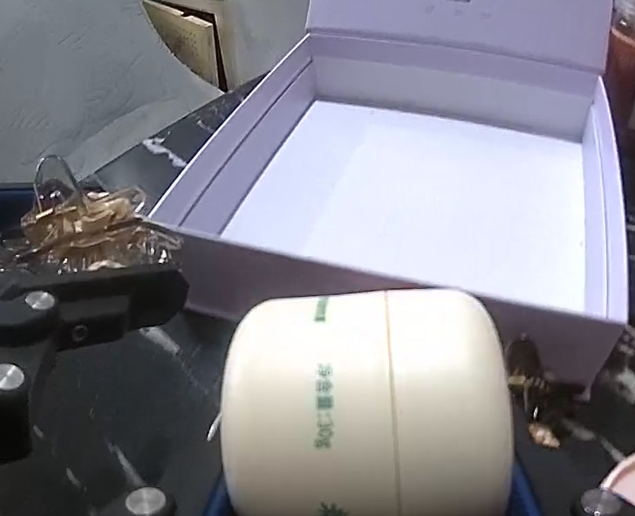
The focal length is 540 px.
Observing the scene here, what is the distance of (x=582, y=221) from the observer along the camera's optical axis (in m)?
0.302

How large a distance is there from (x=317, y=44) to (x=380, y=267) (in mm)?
197

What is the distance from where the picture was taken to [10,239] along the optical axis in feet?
0.508

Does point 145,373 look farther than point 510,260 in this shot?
No

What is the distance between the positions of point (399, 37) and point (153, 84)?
0.687 meters

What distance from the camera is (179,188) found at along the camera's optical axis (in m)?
0.270

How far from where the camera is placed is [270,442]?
0.082 metres

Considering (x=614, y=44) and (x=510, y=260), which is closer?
(x=510, y=260)

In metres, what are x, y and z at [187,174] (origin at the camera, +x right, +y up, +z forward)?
(-0.069, 0.044, 0.275)

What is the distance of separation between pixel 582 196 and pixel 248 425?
30.4 centimetres

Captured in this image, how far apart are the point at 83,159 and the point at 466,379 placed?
2.903 ft

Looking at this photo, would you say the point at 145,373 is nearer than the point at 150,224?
No

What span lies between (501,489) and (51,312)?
9.7 centimetres

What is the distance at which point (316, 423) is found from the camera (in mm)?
82

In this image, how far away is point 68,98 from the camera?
0.816 m

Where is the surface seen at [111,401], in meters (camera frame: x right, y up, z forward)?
(-0.105, -0.071, 0.250)

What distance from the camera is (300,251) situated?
30.5cm

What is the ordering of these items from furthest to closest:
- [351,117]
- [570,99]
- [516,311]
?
[351,117] > [570,99] > [516,311]

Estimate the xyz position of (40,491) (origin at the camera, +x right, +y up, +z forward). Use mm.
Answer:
(-136, -111, 217)

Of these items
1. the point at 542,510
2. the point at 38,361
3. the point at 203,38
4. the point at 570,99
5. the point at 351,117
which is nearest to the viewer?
the point at 542,510

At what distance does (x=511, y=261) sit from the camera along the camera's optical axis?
0.935ft

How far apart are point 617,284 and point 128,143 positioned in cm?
83.4

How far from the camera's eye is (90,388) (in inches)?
10.06
